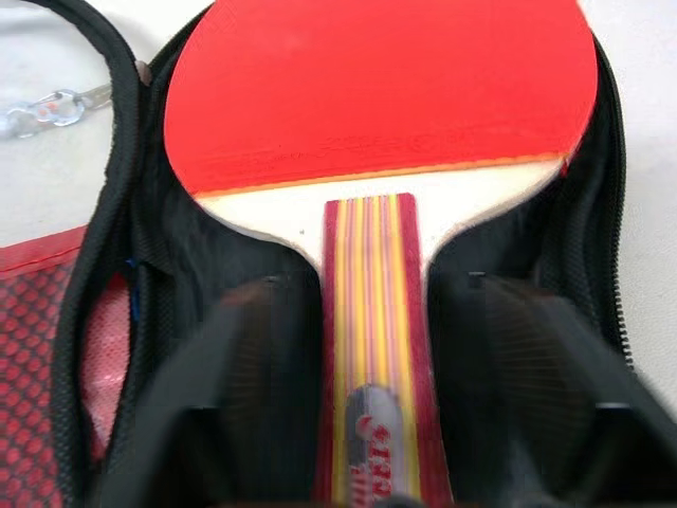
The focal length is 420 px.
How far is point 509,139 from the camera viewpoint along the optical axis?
12.7cm

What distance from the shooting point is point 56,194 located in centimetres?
15.4

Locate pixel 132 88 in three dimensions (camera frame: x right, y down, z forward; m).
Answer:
(-0.076, -0.062, 0.156)

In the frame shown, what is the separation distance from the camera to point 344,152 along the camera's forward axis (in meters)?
0.13

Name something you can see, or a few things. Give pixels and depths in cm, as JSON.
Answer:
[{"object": "open case", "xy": [613, 211], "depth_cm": 12.4}]

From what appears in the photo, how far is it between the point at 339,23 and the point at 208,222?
87 mm

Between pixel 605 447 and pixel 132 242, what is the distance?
12.8 cm

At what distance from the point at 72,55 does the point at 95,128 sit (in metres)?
0.05

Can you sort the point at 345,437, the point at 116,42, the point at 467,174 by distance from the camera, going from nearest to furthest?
the point at 345,437, the point at 467,174, the point at 116,42

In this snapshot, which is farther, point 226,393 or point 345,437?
point 345,437

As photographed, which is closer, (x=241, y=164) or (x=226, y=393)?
(x=226, y=393)

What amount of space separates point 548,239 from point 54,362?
0.14 meters

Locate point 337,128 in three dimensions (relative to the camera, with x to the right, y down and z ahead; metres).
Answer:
(0.002, -0.041, 0.137)

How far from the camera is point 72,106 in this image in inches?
6.95

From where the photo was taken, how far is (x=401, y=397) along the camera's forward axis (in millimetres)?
92

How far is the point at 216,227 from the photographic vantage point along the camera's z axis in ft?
0.43

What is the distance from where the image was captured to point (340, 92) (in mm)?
142

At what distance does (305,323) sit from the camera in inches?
4.13
